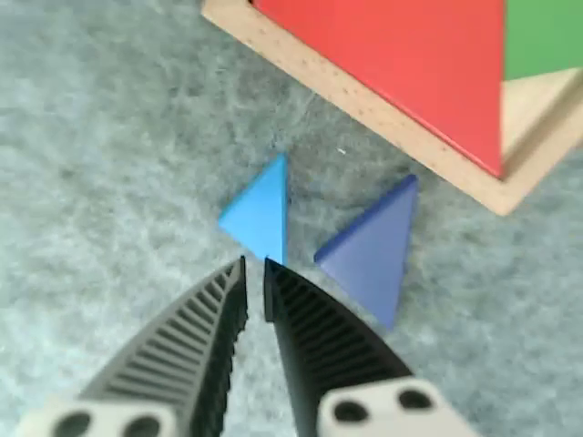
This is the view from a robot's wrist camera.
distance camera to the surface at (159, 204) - 0.151 metres
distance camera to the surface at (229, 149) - 0.143 metres
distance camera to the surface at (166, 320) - 0.095 metres
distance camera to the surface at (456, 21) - 0.117 metres
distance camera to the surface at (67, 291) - 0.167 metres
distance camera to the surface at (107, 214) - 0.153 metres
